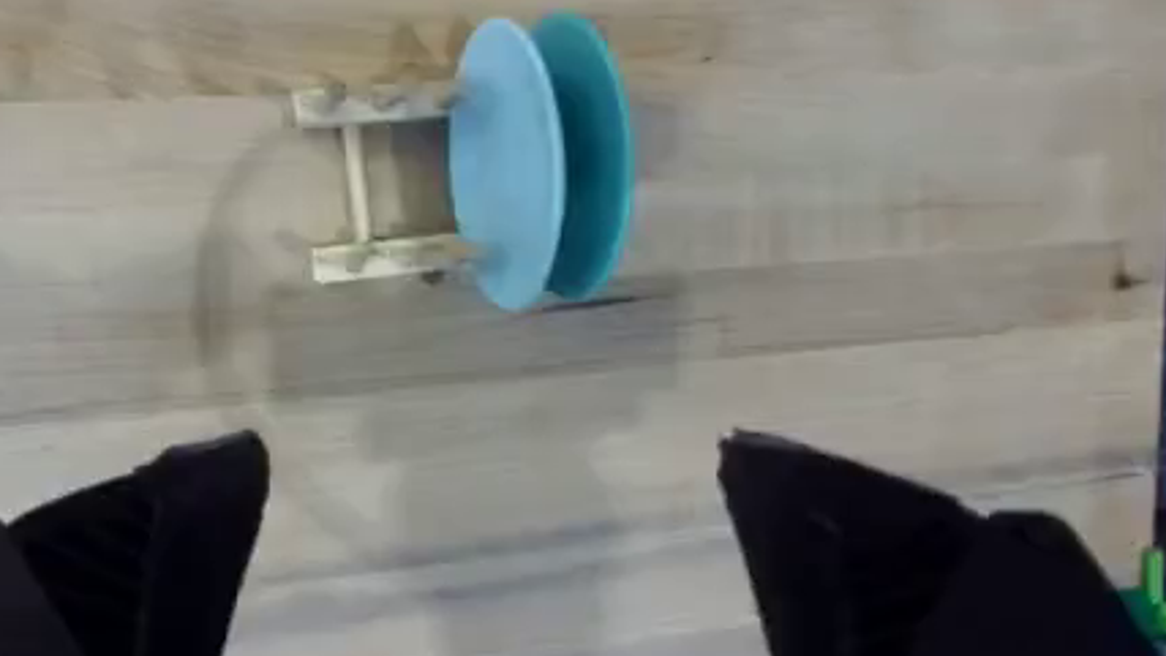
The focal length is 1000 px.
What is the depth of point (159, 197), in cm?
43.1
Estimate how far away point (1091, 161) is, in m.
0.537
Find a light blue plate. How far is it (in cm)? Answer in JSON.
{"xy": [510, 164], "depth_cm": 38.5}
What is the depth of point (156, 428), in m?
0.445
